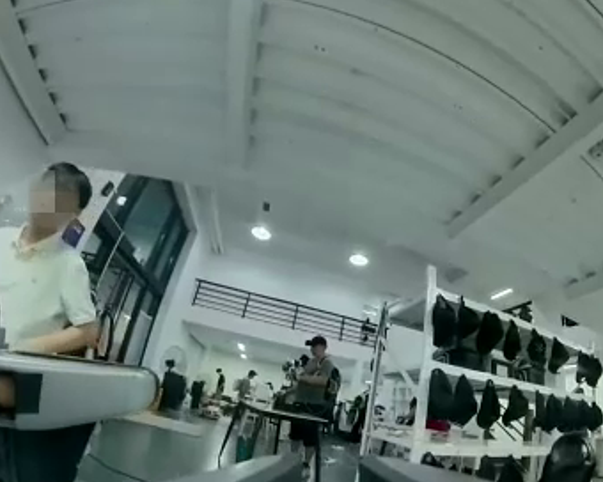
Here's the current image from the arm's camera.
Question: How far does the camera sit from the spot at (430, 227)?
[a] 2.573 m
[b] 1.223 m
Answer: a

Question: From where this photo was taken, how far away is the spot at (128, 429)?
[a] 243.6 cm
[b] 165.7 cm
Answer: a

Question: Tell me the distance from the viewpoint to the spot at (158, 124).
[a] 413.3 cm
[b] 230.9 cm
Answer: b

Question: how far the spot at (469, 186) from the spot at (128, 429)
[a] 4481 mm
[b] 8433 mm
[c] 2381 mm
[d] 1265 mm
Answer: a

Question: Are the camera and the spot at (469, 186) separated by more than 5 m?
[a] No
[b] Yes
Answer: a

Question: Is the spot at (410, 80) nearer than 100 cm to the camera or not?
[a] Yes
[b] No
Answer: b

